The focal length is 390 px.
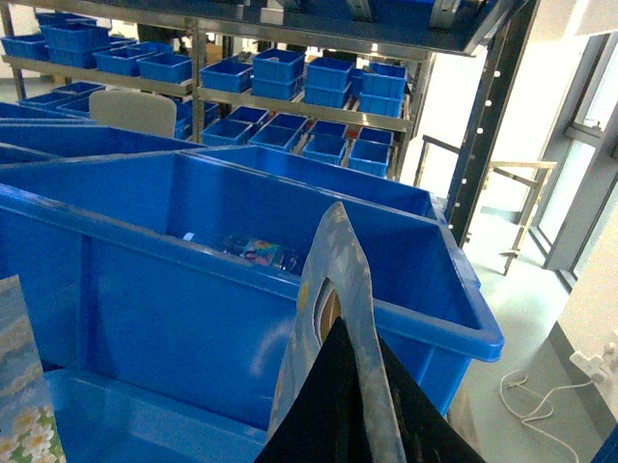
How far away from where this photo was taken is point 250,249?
0.628 m

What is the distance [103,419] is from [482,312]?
0.345 meters

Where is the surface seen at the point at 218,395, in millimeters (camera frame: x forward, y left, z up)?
(342, 87, -138)

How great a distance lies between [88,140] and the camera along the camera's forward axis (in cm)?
96.8

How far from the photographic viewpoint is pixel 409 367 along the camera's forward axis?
0.290 m

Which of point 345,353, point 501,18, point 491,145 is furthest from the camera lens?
point 491,145

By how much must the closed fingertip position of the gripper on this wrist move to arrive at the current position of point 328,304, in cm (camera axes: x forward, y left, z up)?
(1.7, 0.5, 0.3)

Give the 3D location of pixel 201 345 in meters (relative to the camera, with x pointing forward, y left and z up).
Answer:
(0.328, 0.098, -0.090)

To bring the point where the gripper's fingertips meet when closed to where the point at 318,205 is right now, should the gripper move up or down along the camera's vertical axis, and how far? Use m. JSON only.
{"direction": "up", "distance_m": 0.078}

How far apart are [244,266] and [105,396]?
7.65 inches

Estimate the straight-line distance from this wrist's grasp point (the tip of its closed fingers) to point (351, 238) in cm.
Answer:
2.4

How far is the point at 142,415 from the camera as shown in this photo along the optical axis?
342 millimetres

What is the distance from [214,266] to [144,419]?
0.546ft

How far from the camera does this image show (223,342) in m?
0.321

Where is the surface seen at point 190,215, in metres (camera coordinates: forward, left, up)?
(0.675, 0.219, 0.043)

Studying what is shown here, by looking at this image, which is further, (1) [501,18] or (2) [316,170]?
(2) [316,170]

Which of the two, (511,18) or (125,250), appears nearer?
(125,250)

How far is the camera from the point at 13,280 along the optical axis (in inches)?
10.57

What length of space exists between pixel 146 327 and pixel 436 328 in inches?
9.48

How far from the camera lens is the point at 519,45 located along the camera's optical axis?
61.7 cm

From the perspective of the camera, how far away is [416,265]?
0.602 m

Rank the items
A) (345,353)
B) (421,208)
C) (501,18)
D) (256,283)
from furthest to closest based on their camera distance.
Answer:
(421,208), (501,18), (256,283), (345,353)

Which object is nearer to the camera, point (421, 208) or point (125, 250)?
point (125, 250)

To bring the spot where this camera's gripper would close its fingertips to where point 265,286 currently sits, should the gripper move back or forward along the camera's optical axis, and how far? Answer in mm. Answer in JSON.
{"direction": "forward", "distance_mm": 185}

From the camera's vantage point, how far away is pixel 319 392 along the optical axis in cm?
6.9

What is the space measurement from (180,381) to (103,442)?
0.255ft

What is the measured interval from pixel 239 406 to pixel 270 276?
0.448 ft
